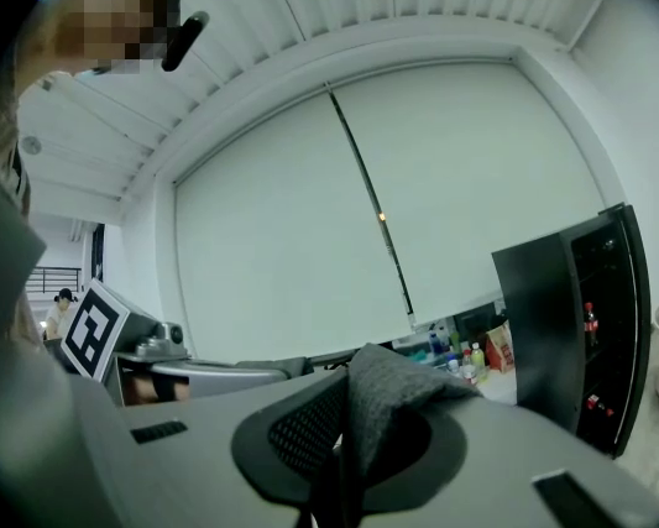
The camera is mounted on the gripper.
Q: Tell me the distance between the camera and the spot at pixel x=367, y=217.
A. 1.53 metres
B. 0.98 metres
A: B. 0.98 metres
Q: Depth check: is the spot at pixel x=209, y=323 in front of the spot at pixel x=493, y=178 from the camera's point of view?
A. Yes
B. No
A: B. No
Q: What distance separates the spot at pixel x=480, y=264 from the camera?
A. 1.64 metres
B. 0.78 metres
C. 0.37 metres
A: B. 0.78 metres
Q: does the camera sit more than 0.5 metres from the spot at pixel x=319, y=332
A. Yes
B. No
A: A. Yes
